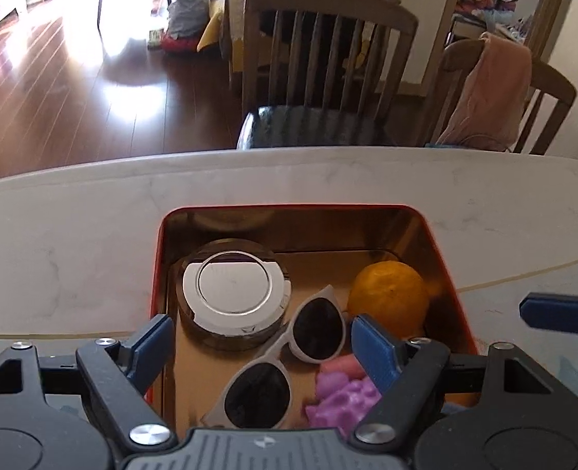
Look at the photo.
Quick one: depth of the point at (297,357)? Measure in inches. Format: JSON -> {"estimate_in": 9.5}
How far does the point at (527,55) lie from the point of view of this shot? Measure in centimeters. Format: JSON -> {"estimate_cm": 73.4}
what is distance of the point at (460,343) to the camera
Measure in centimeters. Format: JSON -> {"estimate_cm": 21.6}
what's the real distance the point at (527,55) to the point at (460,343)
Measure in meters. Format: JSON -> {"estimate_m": 0.869}
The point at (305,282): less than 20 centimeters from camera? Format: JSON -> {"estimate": false}
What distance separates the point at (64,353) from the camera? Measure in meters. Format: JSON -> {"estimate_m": 0.226}
